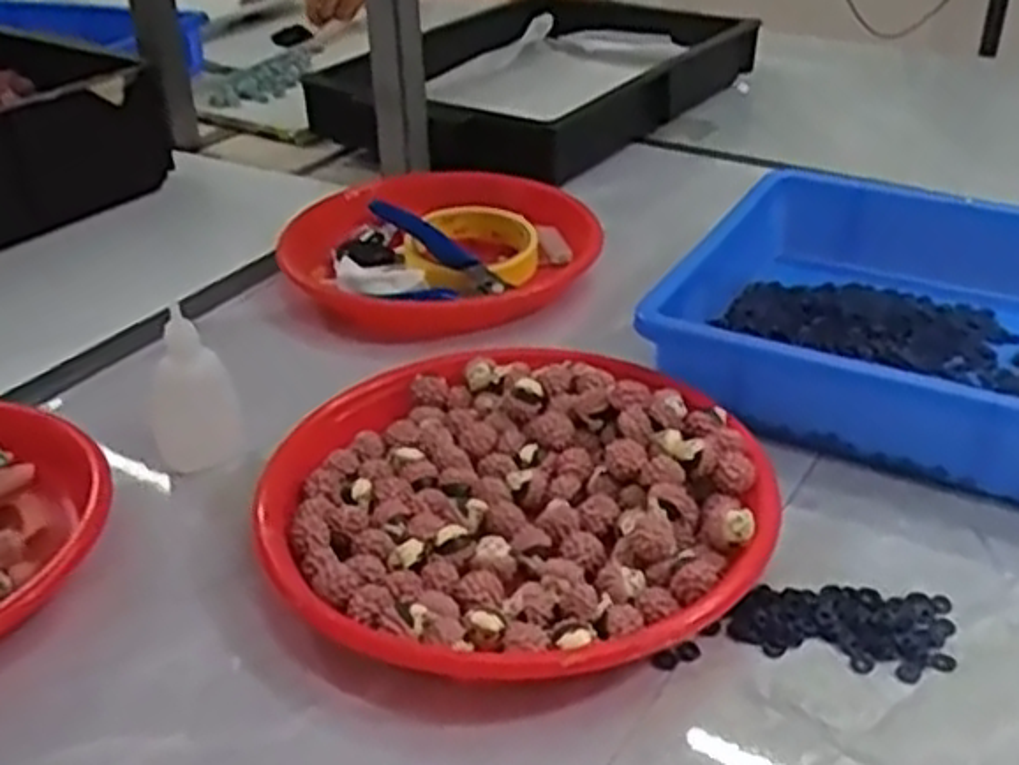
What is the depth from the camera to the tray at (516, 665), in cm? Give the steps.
Edge pixels: (251, 514), (782, 514)
Physical size across the line of sight ~ 25.2 cm
Size in the image = 782 - 251 = 531 px
Focal length ~ 1070 px
Distance = focal length * physical size / size in the image = 1070 * 25.2 / 531 = 50.8 cm
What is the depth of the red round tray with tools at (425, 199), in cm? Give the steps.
Edge pixels: (282, 271), (603, 230)
Physical size across the line of sight ~ 23.1 cm
Size in the image = sqrt((603 - 282)**2 + (271 - 230)**2) = 324 px
Distance = focal length * physical size / size in the image = 1070 * 23.1 / 324 = 76.3 cm
